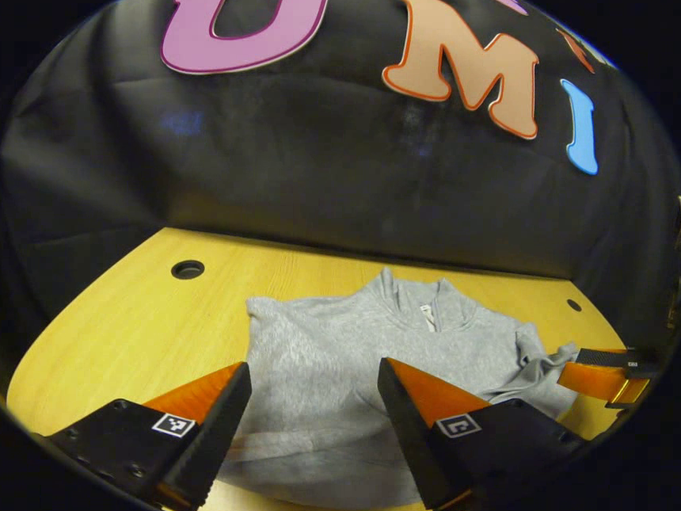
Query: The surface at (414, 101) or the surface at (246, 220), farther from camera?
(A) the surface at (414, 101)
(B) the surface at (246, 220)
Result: B
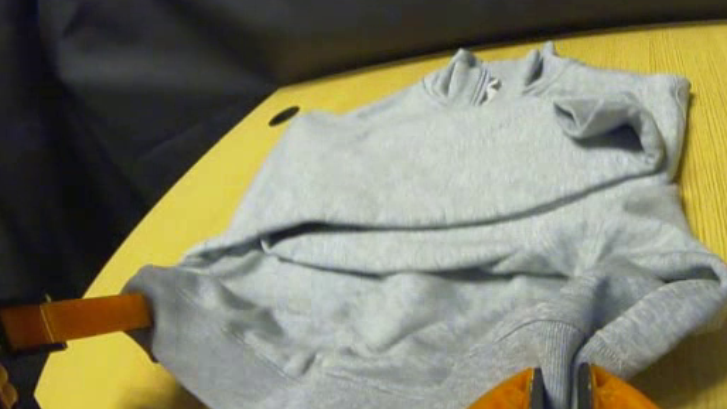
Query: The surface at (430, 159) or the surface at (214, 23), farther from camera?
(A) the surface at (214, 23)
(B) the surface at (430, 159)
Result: A
